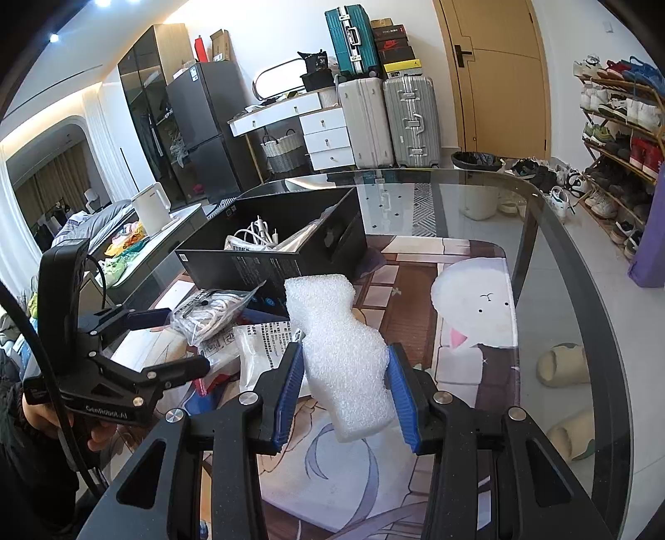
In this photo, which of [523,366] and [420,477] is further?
[523,366]

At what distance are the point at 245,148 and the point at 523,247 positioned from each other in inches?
94.58

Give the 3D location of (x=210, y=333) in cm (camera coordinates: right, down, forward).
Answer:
(-10.4, 3.5, 17.5)

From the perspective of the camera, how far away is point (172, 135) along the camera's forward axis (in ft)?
6.101

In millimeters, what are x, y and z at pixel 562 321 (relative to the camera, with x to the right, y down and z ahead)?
(190, 29, 161)

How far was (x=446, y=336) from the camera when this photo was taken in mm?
180

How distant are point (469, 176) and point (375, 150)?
4.719ft

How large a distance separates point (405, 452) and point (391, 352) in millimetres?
71

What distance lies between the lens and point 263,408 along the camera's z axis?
0.241 ft

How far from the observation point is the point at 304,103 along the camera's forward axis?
1.487 metres

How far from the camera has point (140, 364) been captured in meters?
0.216

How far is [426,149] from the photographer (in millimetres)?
1526

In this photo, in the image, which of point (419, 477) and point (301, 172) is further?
point (301, 172)

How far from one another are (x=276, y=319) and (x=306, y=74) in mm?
1935

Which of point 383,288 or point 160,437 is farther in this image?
point 383,288

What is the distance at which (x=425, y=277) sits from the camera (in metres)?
0.232

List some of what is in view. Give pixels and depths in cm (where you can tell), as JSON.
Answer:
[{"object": "printed cartoon mat", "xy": [470, 315], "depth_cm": 18.8}, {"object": "bag", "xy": [212, 311], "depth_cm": 18.5}, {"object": "glass table", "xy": [561, 249]}]

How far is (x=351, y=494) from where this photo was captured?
4.36 inches
